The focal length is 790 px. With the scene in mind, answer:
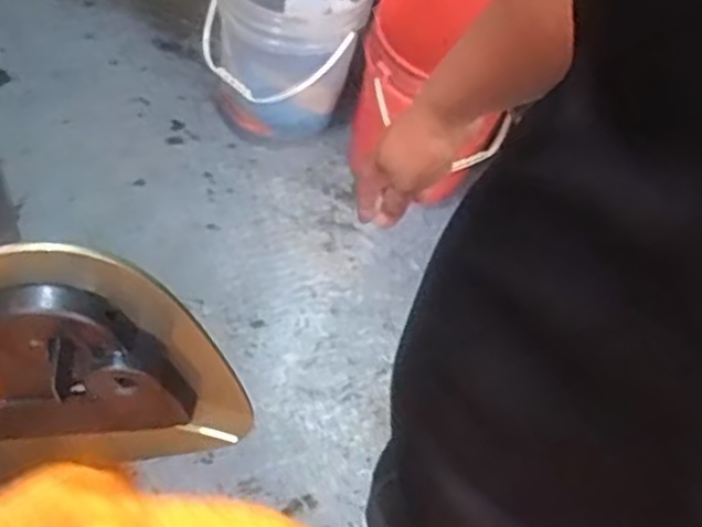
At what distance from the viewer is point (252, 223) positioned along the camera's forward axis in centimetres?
165.8

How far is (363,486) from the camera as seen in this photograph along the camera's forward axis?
138.9 centimetres

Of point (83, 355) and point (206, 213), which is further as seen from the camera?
point (206, 213)

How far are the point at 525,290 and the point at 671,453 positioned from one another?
0.317 ft

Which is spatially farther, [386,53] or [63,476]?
[386,53]

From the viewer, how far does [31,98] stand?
1714 millimetres

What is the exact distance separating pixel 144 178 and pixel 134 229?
122 mm

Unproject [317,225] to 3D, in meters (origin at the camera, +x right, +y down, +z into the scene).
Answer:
(-0.075, -0.077, 1.671)

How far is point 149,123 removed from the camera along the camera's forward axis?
1.707 metres

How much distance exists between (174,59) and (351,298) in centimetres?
71.0

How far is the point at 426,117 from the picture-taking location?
68.0cm

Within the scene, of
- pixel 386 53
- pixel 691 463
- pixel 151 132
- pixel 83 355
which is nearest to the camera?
pixel 691 463

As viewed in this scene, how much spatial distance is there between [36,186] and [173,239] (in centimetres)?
32.1

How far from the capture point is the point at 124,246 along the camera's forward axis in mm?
1586

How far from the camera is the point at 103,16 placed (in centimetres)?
187.6

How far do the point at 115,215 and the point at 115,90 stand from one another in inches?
12.50

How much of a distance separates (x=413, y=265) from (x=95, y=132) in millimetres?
745

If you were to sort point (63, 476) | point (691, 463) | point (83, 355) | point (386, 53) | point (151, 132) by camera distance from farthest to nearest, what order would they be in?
point (151, 132), point (386, 53), point (63, 476), point (83, 355), point (691, 463)

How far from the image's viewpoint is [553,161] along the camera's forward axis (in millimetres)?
347

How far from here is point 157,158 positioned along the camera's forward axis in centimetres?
168.4

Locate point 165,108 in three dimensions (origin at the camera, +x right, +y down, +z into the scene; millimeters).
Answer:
(-408, -337, 1717)

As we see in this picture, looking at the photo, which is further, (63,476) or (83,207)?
(83,207)

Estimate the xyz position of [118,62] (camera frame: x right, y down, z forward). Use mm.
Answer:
(-533, -459, 1792)
